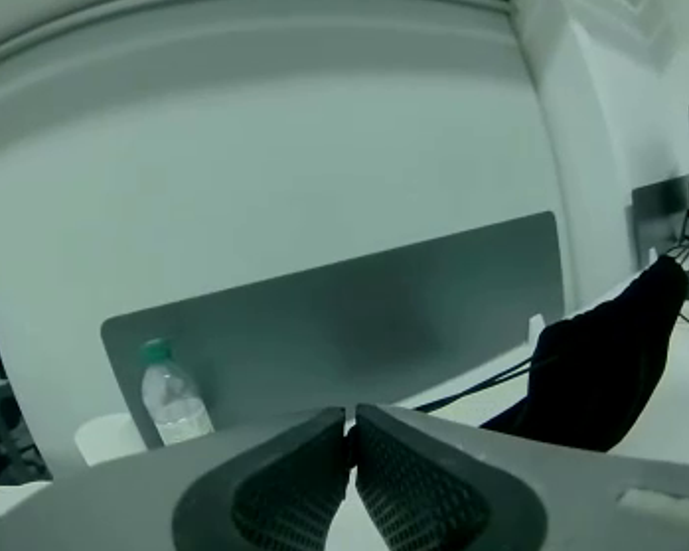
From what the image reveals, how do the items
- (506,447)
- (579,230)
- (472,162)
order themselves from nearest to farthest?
1. (506,447)
2. (472,162)
3. (579,230)

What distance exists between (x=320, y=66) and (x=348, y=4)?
9.36 inches

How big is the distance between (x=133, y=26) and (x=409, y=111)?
0.751 metres

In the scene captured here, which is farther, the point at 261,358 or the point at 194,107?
the point at 194,107

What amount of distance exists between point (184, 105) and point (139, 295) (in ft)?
1.426

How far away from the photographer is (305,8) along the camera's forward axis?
617 millimetres

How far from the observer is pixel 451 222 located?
765mm

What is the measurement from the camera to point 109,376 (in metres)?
0.574

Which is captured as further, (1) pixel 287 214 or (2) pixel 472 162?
(2) pixel 472 162

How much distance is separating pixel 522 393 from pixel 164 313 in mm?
517

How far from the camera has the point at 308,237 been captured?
2.201 ft

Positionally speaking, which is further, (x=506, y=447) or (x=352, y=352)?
(x=352, y=352)

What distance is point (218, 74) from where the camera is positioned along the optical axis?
0.583 meters

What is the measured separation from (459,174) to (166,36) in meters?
0.839

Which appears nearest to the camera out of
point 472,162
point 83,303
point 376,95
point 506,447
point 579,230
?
point 506,447

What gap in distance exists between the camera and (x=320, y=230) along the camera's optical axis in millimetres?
676

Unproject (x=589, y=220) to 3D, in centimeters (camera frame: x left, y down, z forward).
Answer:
(-82.0, -17.6, 81.8)

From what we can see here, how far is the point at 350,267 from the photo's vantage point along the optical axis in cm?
41.9

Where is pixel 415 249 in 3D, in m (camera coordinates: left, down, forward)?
(-0.108, -0.038, 0.443)

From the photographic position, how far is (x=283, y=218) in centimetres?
65.3

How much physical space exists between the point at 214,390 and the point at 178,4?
88.4 centimetres

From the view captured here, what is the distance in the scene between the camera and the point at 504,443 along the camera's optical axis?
6.8 centimetres

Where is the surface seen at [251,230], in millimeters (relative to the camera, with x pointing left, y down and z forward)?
(204, -98, 636)
